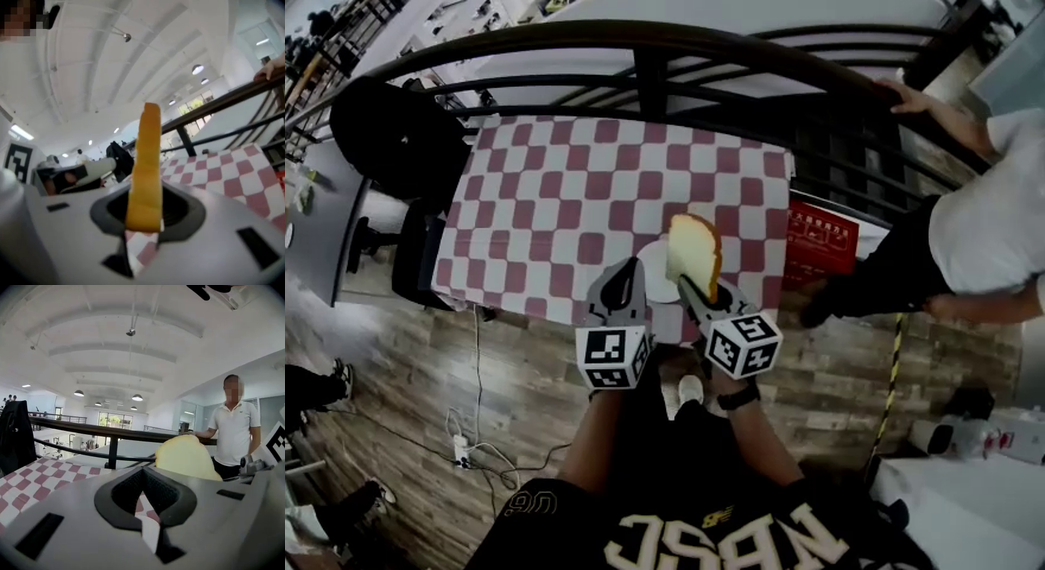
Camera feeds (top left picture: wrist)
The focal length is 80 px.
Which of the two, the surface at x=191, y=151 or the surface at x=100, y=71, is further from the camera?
The surface at x=100, y=71.

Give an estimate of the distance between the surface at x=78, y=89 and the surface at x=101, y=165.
Roughly 11.6 feet.

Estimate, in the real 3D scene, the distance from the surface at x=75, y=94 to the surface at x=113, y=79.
Roughly 5.3 feet.

